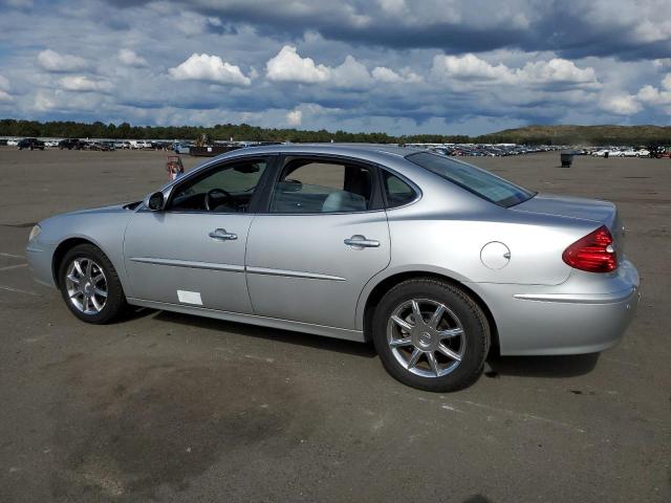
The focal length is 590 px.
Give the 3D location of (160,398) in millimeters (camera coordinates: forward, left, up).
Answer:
(3832, 1134, -957)

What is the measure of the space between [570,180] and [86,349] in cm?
2663

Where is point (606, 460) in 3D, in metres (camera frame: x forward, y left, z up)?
(3.07, -1.41, -1.09)

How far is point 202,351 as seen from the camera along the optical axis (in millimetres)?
4652

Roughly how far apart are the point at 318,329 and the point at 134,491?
178 cm

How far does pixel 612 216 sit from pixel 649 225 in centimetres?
861

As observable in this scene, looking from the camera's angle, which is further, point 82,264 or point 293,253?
point 82,264

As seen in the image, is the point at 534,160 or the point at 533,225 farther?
the point at 534,160

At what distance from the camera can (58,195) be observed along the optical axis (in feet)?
57.8

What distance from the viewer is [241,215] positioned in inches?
177

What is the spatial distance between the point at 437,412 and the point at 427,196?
138 centimetres

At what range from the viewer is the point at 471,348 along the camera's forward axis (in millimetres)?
3711

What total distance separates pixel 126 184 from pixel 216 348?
1911 centimetres

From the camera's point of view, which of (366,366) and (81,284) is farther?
(81,284)

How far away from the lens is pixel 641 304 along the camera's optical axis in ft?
19.4

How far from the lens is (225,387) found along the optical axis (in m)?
4.00

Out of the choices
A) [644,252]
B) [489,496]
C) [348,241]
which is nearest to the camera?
[489,496]

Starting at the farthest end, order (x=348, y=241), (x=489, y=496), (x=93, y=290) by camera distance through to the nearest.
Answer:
(x=93, y=290) > (x=348, y=241) > (x=489, y=496)

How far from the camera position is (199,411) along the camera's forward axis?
3.65 meters

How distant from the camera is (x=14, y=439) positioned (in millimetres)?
3311

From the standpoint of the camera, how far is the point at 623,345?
187 inches

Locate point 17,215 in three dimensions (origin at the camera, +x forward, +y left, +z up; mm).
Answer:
(13016, 7021, 798)

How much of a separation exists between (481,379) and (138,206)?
314cm
